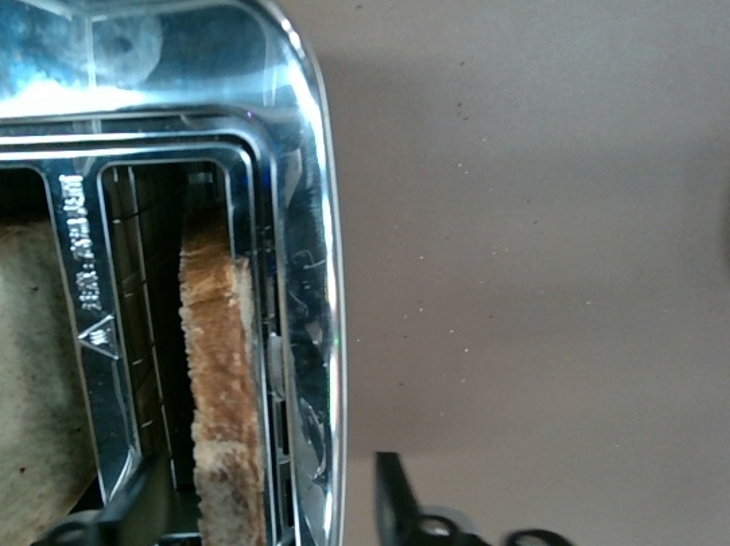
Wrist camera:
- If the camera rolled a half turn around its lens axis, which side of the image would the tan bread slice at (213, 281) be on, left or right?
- right
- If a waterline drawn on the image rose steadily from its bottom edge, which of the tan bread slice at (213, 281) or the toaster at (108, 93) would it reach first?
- the tan bread slice
